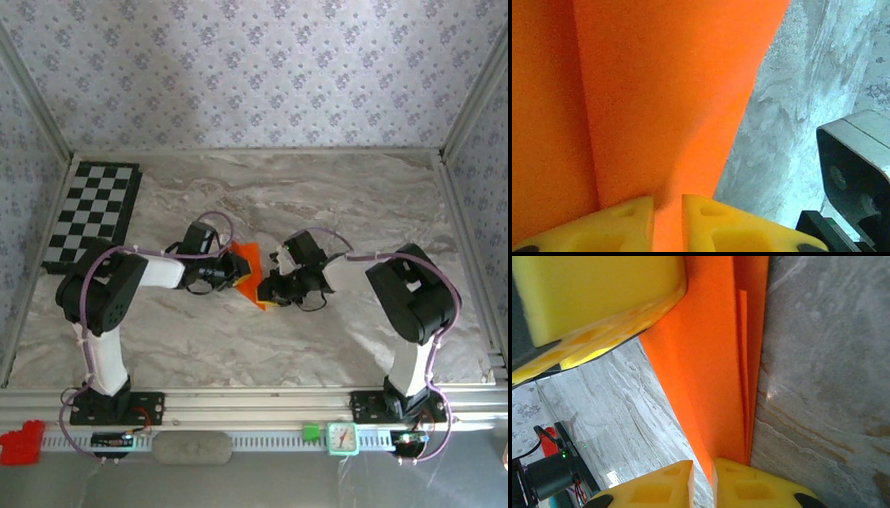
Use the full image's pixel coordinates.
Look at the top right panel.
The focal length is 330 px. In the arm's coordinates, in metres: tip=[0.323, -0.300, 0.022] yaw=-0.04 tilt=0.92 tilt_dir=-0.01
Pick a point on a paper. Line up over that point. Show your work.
Paper: pixel (665, 57)
Going straight down, the gripper lands at: (661, 210)
Offset right in the picture: about 0.001 m
Offset up in the picture: about 0.046 m
Picture right, in the arm's axes = (cos(yaw), sin(yaw)) = (cos(-0.04), sin(-0.04)) = (0.999, -0.040)
Picture up, in the arm's axes = (-sin(yaw), cos(yaw)) = (0.040, 0.999)
Move = offset right * picture right + offset up * picture up = 0.001 * (0.999, -0.040) + 0.046 * (0.040, 0.999) = (0.003, 0.046) m
Goal = tip + move = (0.323, -0.300) + (0.003, 0.046) = (0.326, -0.254) m
Length of the move = sqrt(0.003^2 + 0.046^2) = 0.046 m
Already lined up (within 0.02 m)? 0.046 >= 0.02, so no
